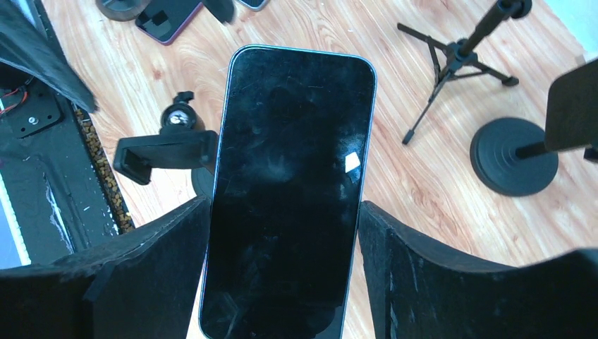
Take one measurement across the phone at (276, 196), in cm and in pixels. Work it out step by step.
Physical size ≈ 6.7 cm
Edge pixels: (214, 189), (358, 206)
Apparent size = √((358 - 214)² + (206 - 189)²) = 145 px
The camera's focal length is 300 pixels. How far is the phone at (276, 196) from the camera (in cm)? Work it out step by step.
Distance from the camera = focal length × physical size / apparent size = 300 × 6.7 / 145 = 13.9 cm
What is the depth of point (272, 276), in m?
0.141
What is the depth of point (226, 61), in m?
0.460
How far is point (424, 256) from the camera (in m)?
0.076
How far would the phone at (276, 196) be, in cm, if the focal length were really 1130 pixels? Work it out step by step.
Distance from the camera = focal length × physical size / apparent size = 1130 × 6.7 / 145 = 52.2 cm
